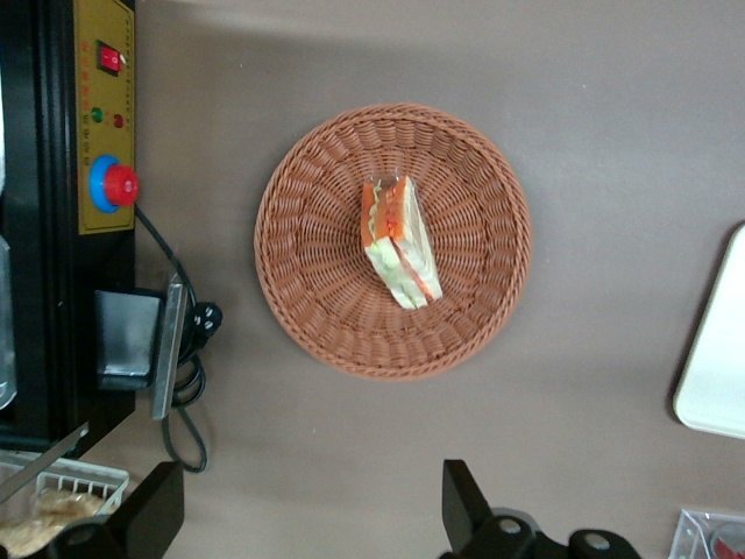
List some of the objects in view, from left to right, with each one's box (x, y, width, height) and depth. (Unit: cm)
white plastic basket: [0, 450, 129, 69]; 56.3 cm
black machine: [0, 0, 184, 559]; 39.9 cm
packaged bread: [0, 489, 105, 70]; 55.0 cm
brown wicker basket: [254, 105, 277, 275]; 52.7 cm
wrapped sandwich: [361, 175, 81, 135]; 40.1 cm
clear plastic container: [669, 510, 76, 49]; 59.4 cm
white tray: [674, 225, 71, 213]; 55.6 cm

